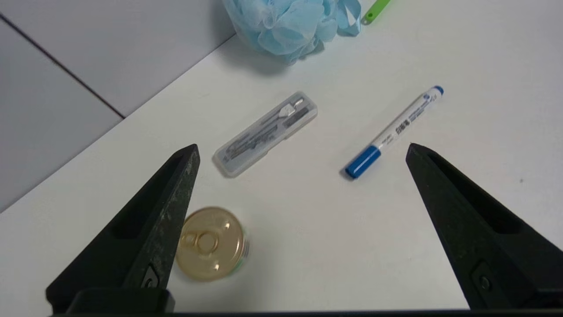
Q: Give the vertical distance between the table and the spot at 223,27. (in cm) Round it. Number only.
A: 2
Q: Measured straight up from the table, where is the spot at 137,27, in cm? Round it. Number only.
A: 9
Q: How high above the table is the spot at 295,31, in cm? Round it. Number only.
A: 7
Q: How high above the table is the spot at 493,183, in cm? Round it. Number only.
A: 0
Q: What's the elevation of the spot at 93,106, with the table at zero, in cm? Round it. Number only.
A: 5
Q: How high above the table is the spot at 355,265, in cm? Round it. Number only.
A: 0
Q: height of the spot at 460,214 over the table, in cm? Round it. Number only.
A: 20
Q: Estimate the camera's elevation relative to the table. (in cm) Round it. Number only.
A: 30
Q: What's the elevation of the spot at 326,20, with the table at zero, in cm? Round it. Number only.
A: 5
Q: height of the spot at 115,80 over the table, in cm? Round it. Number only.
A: 6
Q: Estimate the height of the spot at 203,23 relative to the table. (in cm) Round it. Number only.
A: 5
